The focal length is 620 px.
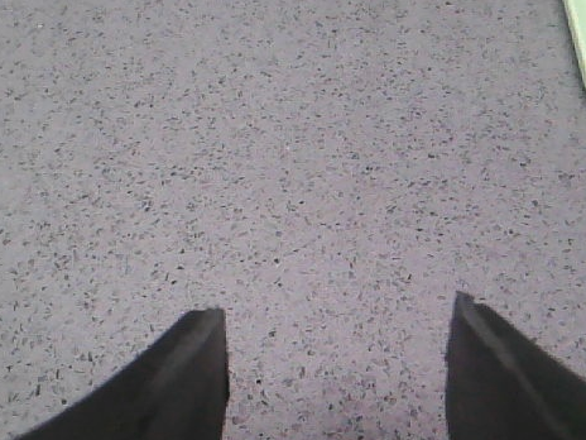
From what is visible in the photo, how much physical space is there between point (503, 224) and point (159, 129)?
170 millimetres

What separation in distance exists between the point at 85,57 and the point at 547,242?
252 mm

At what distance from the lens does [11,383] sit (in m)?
0.242

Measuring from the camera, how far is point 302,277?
0.858 feet

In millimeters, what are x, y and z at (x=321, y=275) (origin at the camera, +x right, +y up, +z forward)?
(12, -23, 261)

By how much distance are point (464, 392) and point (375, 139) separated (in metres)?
0.206

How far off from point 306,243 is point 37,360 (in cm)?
11.4

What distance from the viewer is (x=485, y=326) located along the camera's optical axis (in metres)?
0.104

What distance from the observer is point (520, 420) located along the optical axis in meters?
0.085

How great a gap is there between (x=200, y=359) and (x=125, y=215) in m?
0.190

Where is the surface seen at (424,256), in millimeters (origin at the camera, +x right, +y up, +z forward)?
(57, -16, 266)

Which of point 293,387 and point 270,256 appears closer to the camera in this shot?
point 293,387

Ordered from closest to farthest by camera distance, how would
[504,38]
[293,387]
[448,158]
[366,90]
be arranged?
[293,387] → [448,158] → [366,90] → [504,38]

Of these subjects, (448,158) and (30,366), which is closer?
(30,366)

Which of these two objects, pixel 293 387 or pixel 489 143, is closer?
pixel 293 387

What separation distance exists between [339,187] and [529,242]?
89 millimetres

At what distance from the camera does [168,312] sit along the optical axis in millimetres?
255

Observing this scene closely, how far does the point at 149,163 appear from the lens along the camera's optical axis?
0.297 m

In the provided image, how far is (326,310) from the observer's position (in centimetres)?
25.3

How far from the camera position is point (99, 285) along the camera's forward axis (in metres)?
0.263

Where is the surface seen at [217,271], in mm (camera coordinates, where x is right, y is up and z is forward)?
(-31, -21, 264)

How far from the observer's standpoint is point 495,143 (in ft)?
0.980

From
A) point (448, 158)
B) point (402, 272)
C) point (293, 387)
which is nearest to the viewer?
point (293, 387)
